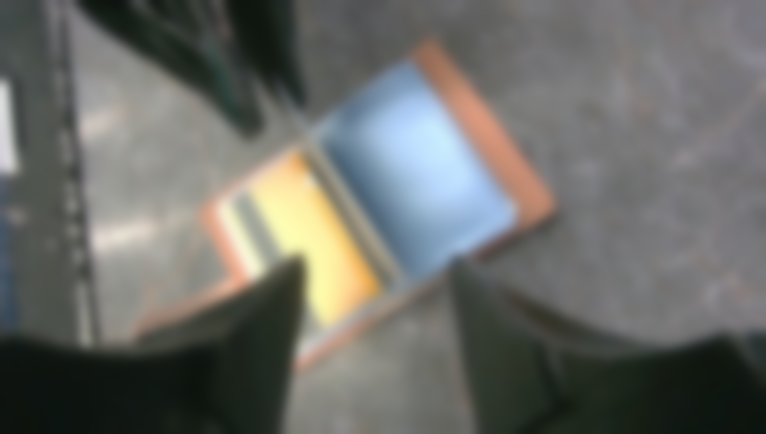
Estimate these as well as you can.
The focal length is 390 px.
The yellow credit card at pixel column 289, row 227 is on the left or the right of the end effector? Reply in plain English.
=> Left.
